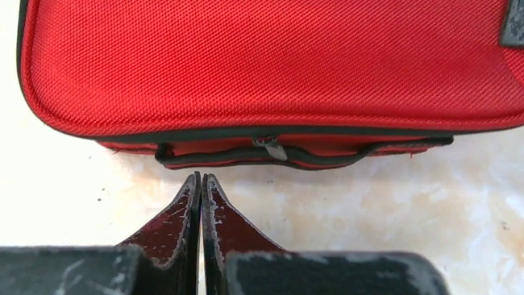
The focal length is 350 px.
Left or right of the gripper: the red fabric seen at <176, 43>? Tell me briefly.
Easy: left.
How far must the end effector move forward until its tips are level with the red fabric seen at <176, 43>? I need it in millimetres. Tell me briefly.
Close to 55 millimetres.
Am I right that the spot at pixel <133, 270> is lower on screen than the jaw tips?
Yes.
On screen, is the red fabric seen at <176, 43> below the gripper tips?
No.
